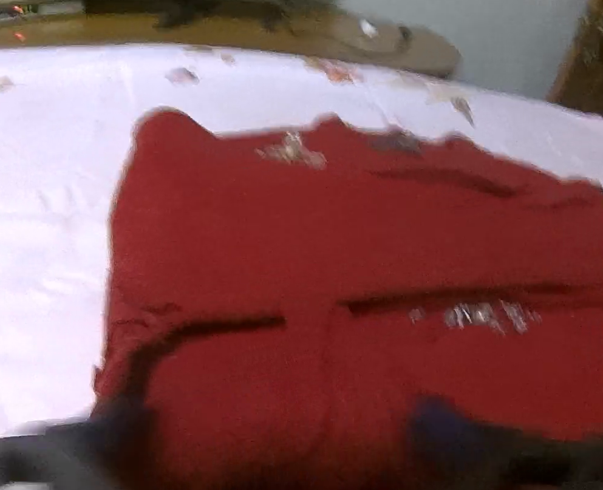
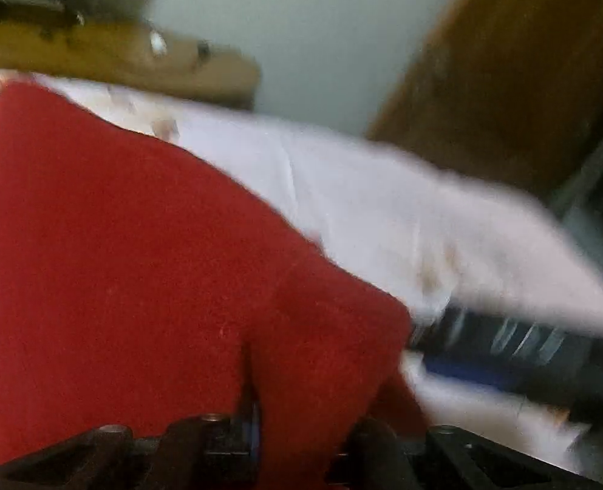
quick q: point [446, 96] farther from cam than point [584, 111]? no
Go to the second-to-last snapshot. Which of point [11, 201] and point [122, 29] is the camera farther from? point [122, 29]
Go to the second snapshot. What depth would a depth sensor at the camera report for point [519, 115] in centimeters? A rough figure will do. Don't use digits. one hundred forty-two centimetres
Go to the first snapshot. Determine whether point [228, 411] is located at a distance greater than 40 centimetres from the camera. no
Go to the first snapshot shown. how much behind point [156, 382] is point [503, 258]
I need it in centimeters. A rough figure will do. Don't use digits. nine centimetres
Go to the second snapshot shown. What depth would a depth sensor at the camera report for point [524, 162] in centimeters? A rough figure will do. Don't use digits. one hundred sixty-one centimetres
